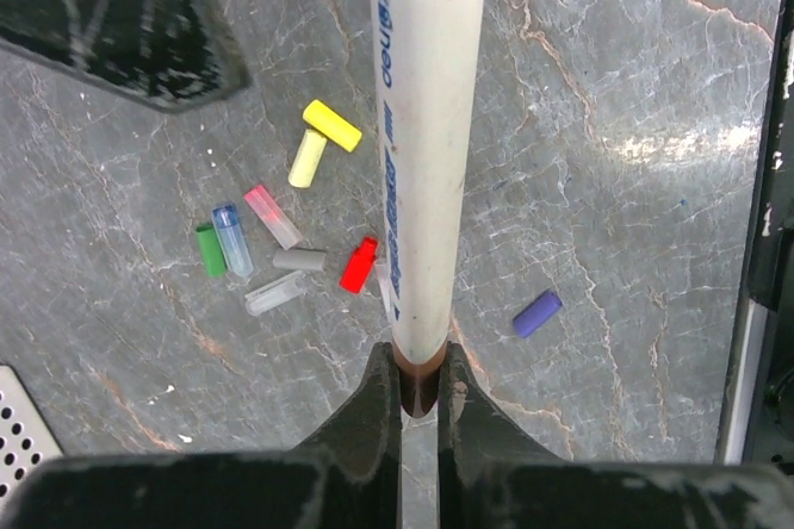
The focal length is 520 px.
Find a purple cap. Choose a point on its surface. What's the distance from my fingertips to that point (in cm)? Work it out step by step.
Where the fingertips would meet: at (423, 352), depth ≈ 14.9 cm
Purple cap: at (537, 313), depth ≈ 30.1 cm
Ahead = object depth − fingertip depth = 30.1 − 14.9 = 15.2 cm
Right of the fingertips ≈ 6.4 cm
Down from the fingertips ≈ -0.3 cm
Distance = √(ahead² + right² + down²) = √(15.2² + 6.4² + (-0.3)²) = 16.5 cm
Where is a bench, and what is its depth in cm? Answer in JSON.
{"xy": [632, 215], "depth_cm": 27.5}
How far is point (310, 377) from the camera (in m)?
0.35
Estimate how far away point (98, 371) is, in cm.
37.7
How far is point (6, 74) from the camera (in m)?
0.29
